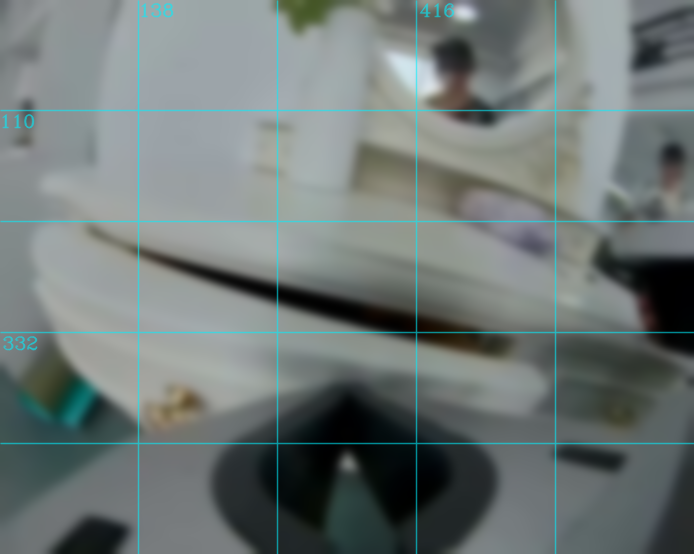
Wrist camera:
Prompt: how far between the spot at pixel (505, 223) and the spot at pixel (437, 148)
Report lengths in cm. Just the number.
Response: 23

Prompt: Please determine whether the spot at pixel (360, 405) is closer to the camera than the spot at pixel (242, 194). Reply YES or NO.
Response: YES

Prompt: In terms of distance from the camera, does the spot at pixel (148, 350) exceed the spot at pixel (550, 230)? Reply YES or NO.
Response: NO

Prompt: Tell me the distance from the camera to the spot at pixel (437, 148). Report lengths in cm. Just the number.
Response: 42

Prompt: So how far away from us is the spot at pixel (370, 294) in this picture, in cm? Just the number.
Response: 13

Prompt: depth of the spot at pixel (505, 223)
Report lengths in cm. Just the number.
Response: 31

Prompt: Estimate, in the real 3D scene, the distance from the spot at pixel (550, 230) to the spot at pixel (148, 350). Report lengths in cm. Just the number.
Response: 46

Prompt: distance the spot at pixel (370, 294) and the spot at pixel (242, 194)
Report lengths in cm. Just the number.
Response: 15

